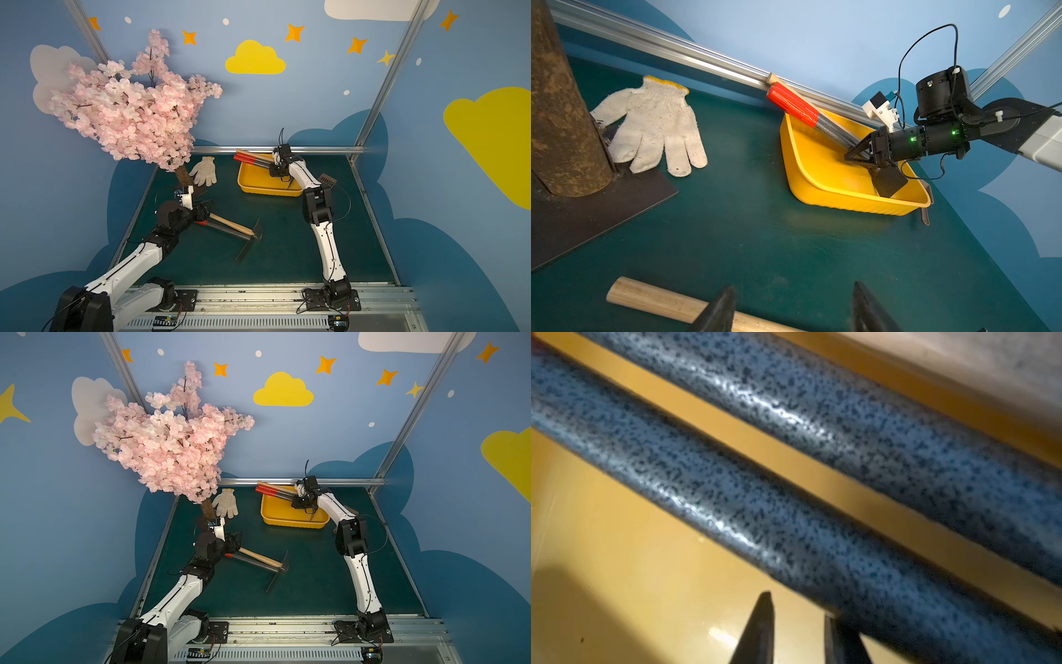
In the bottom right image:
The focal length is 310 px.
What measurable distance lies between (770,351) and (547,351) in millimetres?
68

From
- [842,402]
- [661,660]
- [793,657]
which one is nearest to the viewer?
[842,402]

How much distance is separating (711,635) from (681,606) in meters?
0.019

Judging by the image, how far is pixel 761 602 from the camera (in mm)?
98

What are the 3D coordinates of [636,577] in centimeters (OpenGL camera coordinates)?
(-8.0, -3.6, -16.0)

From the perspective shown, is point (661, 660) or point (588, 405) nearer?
point (588, 405)

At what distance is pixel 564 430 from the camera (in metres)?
0.078

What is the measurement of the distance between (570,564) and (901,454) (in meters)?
0.183

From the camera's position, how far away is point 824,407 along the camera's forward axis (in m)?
0.066

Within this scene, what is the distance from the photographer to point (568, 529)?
0.546 feet

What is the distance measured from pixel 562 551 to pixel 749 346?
0.164 metres

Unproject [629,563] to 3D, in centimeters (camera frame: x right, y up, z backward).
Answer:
(-8.5, -3.0, -16.0)

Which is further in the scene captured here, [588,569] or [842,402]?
[588,569]

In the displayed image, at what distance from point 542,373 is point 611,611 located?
0.124m

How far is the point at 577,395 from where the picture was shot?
77mm

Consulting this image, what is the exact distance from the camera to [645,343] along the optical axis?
0.233ft

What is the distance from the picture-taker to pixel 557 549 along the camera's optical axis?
6.60 inches

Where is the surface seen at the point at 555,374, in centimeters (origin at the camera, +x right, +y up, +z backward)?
(-6.6, 3.1, -7.8)

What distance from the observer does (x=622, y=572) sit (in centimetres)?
16.2

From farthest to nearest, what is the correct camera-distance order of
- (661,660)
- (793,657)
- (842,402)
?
(661,660), (793,657), (842,402)

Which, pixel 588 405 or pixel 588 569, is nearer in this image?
pixel 588 405

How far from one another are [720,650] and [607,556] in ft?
0.246

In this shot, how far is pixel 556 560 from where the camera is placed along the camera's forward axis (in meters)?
0.169
